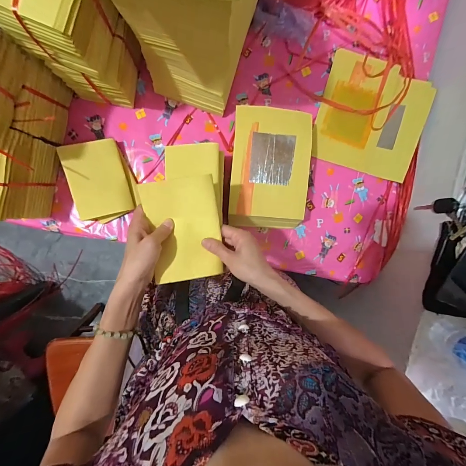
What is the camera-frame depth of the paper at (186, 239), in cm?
40.4
